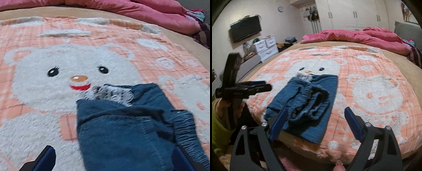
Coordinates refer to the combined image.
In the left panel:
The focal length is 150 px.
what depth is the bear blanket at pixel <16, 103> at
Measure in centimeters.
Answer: I'd say 22.3 cm.
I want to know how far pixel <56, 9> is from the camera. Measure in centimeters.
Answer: I'd estimate 80.5 cm.
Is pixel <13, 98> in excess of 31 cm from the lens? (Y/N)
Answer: N
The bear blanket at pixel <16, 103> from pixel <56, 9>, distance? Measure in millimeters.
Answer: Roughly 783 mm.
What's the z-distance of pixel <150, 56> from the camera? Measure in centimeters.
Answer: The depth is 46.4 cm.
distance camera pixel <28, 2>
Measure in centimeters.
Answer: About 78.9 cm from the camera.
